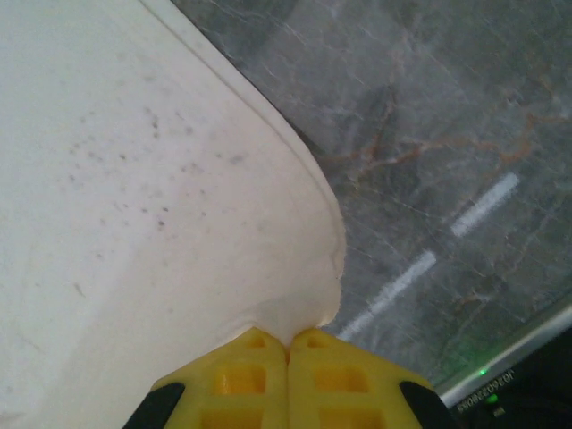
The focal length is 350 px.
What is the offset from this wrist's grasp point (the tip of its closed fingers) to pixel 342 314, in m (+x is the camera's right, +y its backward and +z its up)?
(0.035, -0.138, -0.033)

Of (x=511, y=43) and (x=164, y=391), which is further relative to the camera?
(x=511, y=43)

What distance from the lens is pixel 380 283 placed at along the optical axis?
0.718ft

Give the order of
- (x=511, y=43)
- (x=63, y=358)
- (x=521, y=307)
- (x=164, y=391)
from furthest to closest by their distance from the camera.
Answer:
(x=63, y=358) > (x=521, y=307) > (x=511, y=43) > (x=164, y=391)

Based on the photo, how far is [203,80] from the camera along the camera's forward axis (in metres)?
0.207

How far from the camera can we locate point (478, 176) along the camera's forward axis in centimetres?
18.8

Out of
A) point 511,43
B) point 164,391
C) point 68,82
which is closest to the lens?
point 164,391

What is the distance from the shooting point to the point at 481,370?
220 mm

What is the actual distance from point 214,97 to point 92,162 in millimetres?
106

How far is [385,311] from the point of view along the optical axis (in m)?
0.223

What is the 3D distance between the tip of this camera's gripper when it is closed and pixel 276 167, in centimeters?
13.2

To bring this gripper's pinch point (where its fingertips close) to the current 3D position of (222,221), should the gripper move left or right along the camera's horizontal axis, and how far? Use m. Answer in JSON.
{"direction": "left", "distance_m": 0.044}

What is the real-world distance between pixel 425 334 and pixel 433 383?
1.52 inches

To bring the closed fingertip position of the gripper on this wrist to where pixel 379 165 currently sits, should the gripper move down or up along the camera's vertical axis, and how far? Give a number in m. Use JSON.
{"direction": "up", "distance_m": 0.061}

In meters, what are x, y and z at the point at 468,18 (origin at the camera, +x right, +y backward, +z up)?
(0.087, -0.169, 0.094)

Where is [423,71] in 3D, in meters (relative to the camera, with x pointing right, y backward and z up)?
(0.069, -0.180, 0.073)

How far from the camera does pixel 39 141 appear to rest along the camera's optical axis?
24.9 centimetres

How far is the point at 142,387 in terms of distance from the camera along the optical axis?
28.9cm

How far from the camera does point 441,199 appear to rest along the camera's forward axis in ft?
0.643

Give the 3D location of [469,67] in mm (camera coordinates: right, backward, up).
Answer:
(91, -175, 73)

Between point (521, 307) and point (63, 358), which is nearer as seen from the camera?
point (521, 307)

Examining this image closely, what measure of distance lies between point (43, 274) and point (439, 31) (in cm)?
33.0

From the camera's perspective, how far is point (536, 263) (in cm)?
19.4

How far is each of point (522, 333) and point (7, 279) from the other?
388 mm

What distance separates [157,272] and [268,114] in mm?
140

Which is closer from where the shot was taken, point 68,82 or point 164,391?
point 164,391

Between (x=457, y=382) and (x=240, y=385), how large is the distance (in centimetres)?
20.8
